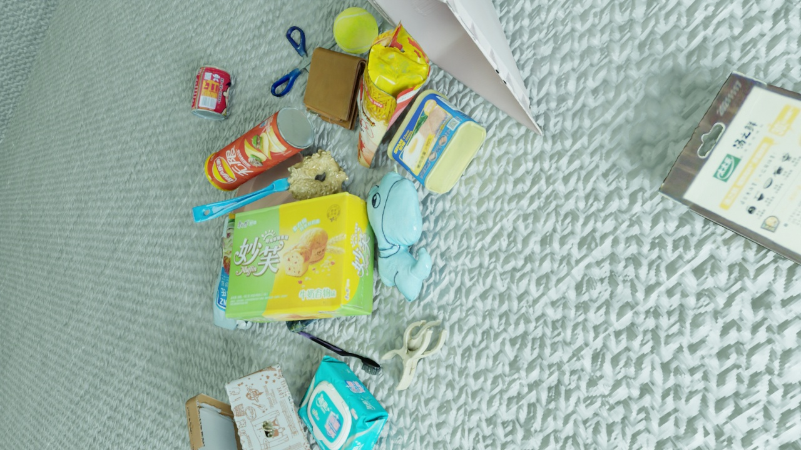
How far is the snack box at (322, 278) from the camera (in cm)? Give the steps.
Edges: (231, 256), (374, 256)
Actual size ≈ 19.9 cm
Size in the image = 374 - 231 = 143 px
Focal length ≈ 570 px
Distance from the camera = focal length · actual size / size in the image = 570 · 19.9 / 143 = 79.3 cm
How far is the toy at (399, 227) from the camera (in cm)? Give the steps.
Edges: (385, 174), (412, 300)
Actual size ≈ 16.3 cm
Size in the image = √((412 - 385)² + (300 - 174)²) = 129 px
Distance from the camera = focal length · actual size / size in the image = 570 · 16.3 / 129 = 72.0 cm
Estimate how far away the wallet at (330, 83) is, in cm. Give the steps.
Edges: (340, 52), (327, 122)
Actual size ≈ 10.9 cm
Size in the image = √((340 - 327)² + (122 - 52)²) = 71 px
Distance from the camera = focal length · actual size / size in the image = 570 · 10.9 / 71 = 87.5 cm
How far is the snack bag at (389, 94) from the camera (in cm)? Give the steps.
Edges: (427, 56), (358, 160)
Actual size ≈ 15.9 cm
Size in the image = √((427 - 358)² + (160 - 56)²) = 125 px
Distance from the camera = focal length · actual size / size in the image = 570 · 15.9 / 125 = 72.5 cm
